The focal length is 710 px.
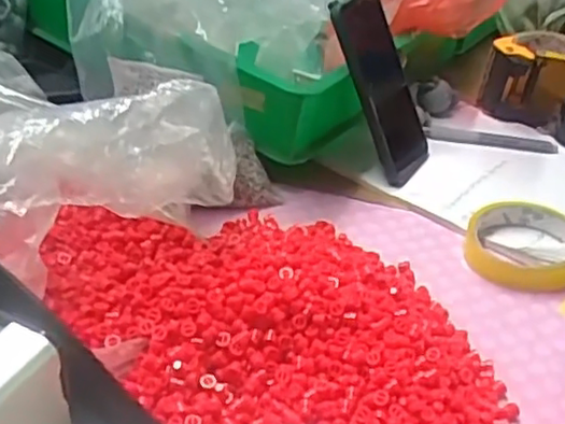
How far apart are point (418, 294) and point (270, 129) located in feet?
0.733

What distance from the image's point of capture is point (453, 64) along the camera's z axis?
93.5 centimetres

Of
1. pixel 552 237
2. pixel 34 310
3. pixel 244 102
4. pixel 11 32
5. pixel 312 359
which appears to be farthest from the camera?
pixel 11 32

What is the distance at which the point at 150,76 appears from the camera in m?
0.585

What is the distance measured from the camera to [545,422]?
43.7cm

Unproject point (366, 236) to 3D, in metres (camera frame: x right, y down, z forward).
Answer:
(0.071, 0.021, 0.600)

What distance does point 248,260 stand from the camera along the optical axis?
1.608ft

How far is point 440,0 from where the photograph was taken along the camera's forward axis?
722 millimetres

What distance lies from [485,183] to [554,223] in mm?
96

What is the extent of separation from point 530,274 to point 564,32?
0.502m

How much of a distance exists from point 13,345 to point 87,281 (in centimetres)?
23.0

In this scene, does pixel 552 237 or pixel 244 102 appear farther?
pixel 244 102

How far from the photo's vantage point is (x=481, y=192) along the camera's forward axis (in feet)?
2.168

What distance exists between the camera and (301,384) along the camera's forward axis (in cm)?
43.6

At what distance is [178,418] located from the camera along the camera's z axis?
40.3 centimetres

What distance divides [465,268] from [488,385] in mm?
124

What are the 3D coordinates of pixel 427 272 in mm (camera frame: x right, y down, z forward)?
(114, 48, 553)

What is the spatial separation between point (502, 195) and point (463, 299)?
19.5 centimetres

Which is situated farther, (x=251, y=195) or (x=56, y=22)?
(x=56, y=22)

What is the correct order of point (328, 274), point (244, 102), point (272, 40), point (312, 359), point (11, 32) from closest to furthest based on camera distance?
1. point (312, 359)
2. point (328, 274)
3. point (244, 102)
4. point (272, 40)
5. point (11, 32)

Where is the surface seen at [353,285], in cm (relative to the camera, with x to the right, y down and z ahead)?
(4.9, 5.1, 49.1)

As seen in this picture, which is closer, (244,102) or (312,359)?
(312,359)

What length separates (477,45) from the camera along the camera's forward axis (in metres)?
0.933
